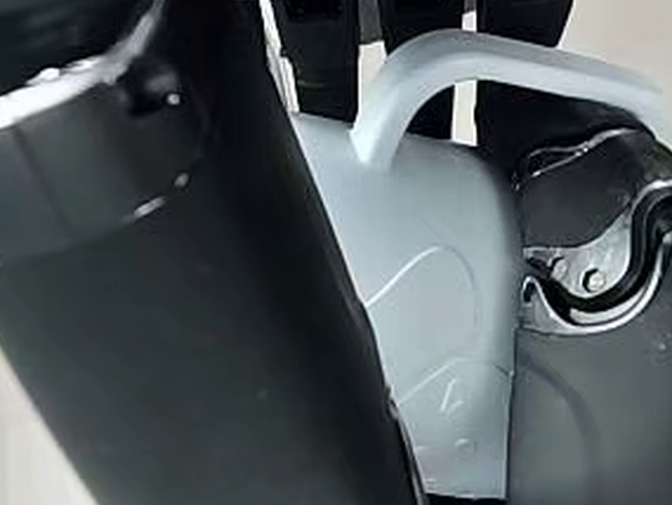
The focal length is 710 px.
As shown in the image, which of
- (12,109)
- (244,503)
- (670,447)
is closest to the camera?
(12,109)

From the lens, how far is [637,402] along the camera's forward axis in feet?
0.41

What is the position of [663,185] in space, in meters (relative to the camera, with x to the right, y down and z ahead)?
(0.061, -0.013, 0.131)

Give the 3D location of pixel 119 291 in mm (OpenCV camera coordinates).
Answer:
(-19, 3, 64)

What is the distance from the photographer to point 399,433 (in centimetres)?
9.4

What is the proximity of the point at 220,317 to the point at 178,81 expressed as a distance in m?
0.02

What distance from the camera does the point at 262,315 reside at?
0.07 m

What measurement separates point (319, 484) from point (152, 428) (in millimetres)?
20

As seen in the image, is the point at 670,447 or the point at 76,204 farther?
the point at 670,447

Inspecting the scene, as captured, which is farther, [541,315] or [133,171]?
[541,315]

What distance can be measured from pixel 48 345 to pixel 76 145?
0.02m

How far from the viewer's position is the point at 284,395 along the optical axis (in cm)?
7.2

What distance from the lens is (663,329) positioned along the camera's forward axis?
0.12 meters

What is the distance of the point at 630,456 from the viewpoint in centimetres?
12.5

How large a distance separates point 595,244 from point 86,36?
10.5 centimetres

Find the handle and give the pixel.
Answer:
(465,74)

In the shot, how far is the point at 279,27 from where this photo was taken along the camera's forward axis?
0.13 meters

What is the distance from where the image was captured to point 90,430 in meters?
0.07
